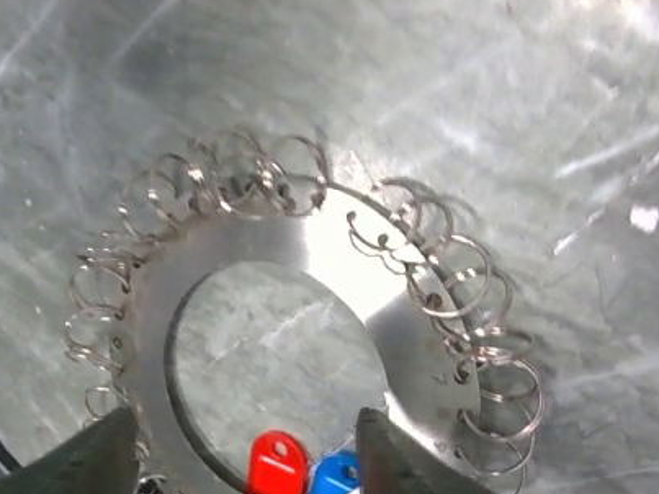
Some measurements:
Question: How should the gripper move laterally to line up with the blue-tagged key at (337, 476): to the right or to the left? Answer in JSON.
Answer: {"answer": "right"}

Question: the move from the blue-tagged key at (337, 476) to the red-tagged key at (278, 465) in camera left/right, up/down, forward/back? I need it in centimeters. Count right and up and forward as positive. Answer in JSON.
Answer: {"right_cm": -2.0, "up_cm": 0.2, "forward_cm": 1.2}

